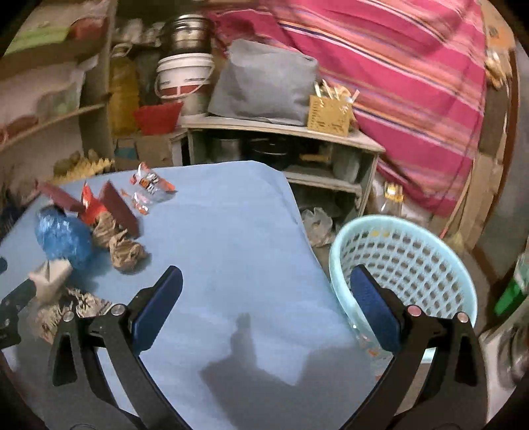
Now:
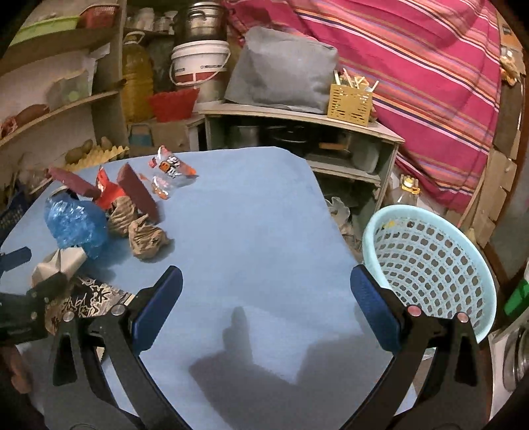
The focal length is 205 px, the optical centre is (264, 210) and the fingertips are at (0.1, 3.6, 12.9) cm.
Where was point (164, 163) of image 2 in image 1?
[144, 180]
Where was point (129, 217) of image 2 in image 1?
[111, 232]
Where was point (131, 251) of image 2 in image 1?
[111, 264]
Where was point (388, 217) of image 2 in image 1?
[360, 228]
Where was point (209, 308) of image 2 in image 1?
[191, 318]
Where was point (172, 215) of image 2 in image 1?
[151, 230]
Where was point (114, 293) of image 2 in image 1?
[97, 302]
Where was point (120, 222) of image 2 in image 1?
[102, 236]
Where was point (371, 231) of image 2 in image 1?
[338, 244]
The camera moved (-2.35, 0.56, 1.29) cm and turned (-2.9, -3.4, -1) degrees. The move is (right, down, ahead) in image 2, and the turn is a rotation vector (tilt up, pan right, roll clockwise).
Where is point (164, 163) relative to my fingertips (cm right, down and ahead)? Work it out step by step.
Match in image 1: (144, 180)
Lens distortion: too large to triangulate
Estimated depth: about 30.5 cm
Right of the camera: about -16.5 cm
Down from the camera: about -7.8 cm
Offset = (right, down, depth) - fingertips = (-16.5, -7.8, 30.5) - (0.1, 3.6, 12.9) = (-16.6, -11.4, 17.6) cm
Between the fingers? no
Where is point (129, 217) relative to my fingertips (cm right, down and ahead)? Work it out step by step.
Match in image 1: (111, 232)
Lens distortion: too large to triangulate
Estimated depth: about 22.2 cm
Right of the camera: about -17.3 cm
Down from the camera: about 0.8 cm
Offset = (right, down, depth) - fingertips = (-17.3, 0.8, 22.2) - (0.1, 3.6, 12.9) = (-17.4, -2.8, 9.3) cm
Between the fingers? no
